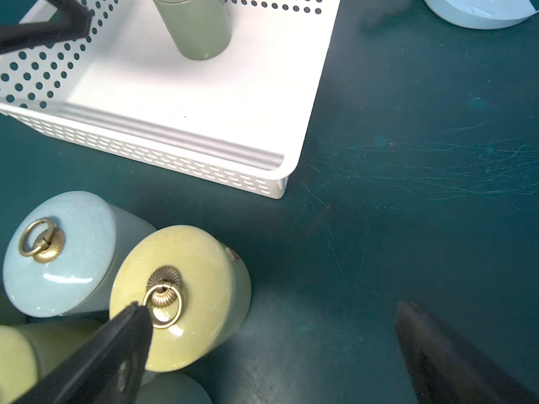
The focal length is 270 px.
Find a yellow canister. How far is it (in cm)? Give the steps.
Position in the image: (182, 274)
Edges: (142, 240), (216, 346)
Size in pixels = √((216 - 142)² + (346 - 240)²) = 129 px
Real size ≈ 8.3 cm
Depth = focal length × real size / size in pixels = 270 × 8.3 / 129 = 17.4 cm
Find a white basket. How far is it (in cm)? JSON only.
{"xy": [211, 119], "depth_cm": 32.8}
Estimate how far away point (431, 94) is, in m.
0.32
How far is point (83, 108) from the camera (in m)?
0.35
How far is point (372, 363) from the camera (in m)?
0.22
